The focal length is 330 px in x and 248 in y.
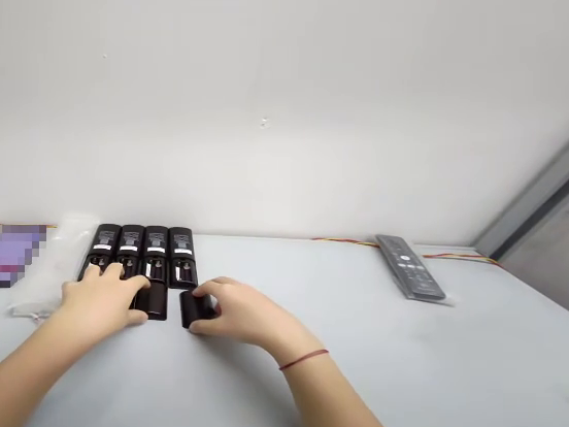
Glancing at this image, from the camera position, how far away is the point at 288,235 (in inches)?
26.16

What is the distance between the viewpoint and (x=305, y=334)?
34.5cm

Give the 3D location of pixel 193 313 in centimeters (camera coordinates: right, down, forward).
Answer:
(-11.1, 16.5, 41.4)

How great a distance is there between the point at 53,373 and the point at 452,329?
1.597ft

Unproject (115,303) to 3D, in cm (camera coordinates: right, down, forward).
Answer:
(-15.8, 12.0, 29.8)

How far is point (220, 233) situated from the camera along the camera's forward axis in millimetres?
609

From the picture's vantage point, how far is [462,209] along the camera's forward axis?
729 mm

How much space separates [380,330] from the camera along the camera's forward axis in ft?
1.753

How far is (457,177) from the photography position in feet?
2.294

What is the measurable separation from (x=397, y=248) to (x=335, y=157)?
224 millimetres

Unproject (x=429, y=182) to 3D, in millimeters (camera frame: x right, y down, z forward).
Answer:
(225, -74, 692)

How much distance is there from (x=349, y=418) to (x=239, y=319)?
0.113m

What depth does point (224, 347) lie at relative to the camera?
15.39 inches

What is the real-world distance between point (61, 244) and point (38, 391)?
0.938 feet

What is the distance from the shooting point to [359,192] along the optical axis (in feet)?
2.198

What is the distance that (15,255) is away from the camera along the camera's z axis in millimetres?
389

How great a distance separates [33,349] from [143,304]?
17.5 cm
